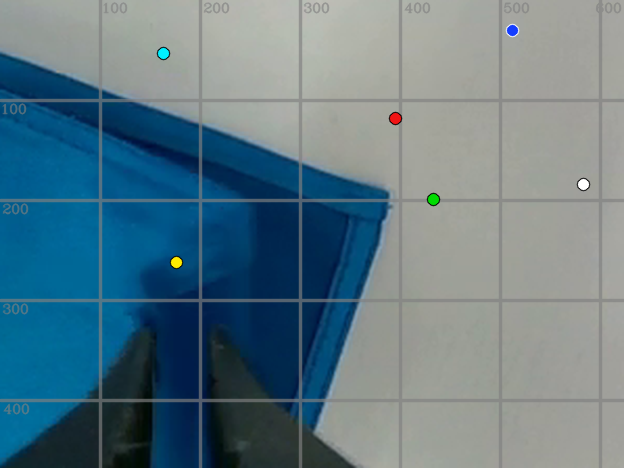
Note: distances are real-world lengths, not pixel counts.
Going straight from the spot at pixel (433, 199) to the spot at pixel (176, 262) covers 0.072m.
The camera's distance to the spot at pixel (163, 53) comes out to 0.207m.
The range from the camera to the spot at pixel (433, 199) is 0.227m.
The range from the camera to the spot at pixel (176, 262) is 0.208m.
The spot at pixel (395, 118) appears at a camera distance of 0.224m.
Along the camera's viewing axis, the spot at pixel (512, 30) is 0.232m out.
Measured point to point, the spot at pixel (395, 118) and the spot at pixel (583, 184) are 0.057m apart.
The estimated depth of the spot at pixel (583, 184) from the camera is 0.239m.
